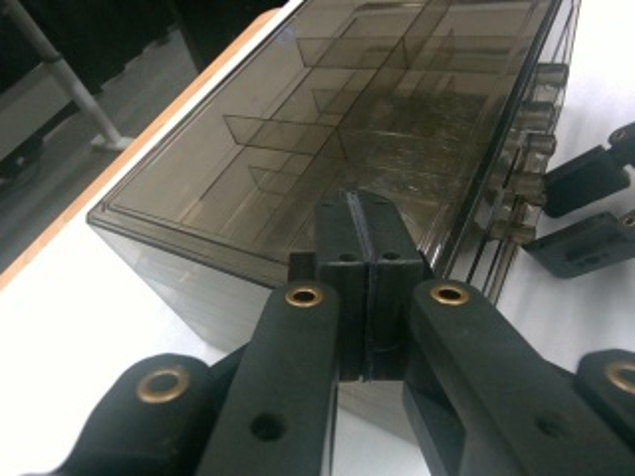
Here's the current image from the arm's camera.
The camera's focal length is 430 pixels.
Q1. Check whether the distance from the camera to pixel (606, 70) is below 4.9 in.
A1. No

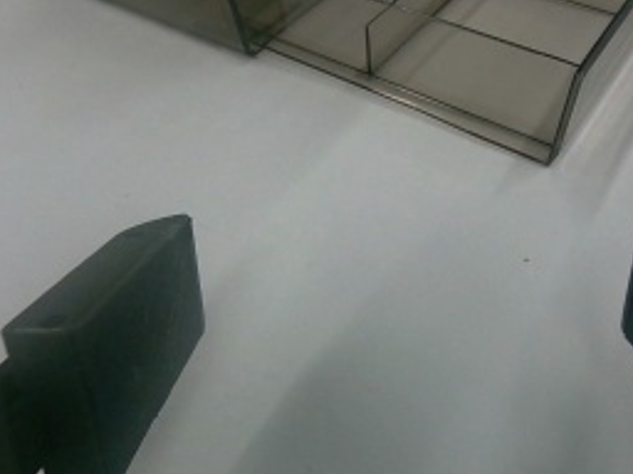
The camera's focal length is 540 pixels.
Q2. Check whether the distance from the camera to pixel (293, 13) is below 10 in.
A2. Yes

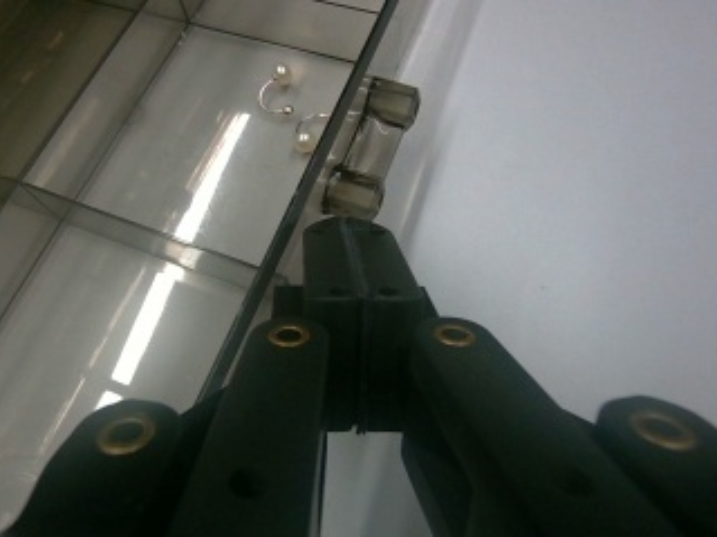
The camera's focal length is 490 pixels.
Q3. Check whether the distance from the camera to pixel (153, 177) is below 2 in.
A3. No

